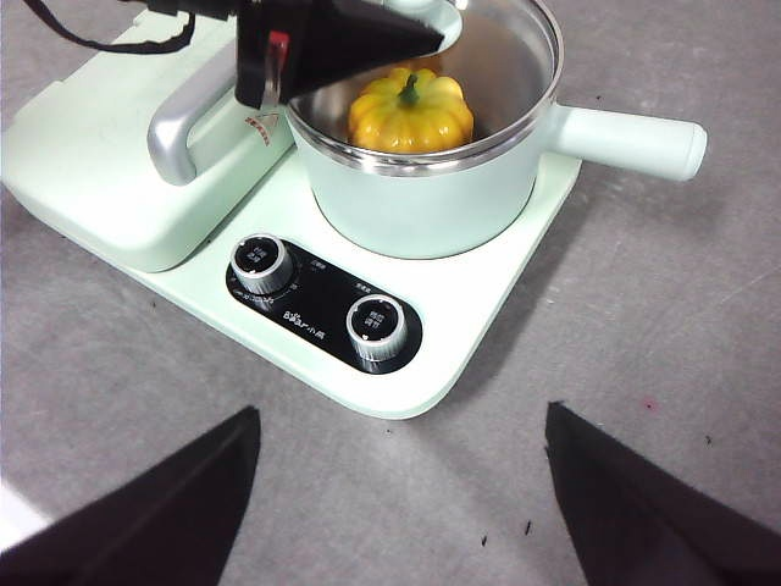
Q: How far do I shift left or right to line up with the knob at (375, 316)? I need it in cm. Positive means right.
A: -1.5
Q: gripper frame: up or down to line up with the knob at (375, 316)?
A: down
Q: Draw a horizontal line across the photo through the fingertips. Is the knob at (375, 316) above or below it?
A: Above
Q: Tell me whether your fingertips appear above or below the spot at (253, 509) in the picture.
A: Above
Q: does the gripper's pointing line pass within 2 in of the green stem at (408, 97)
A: No
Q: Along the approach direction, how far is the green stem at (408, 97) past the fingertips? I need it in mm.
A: 259
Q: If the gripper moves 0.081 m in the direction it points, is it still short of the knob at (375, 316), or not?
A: Yes
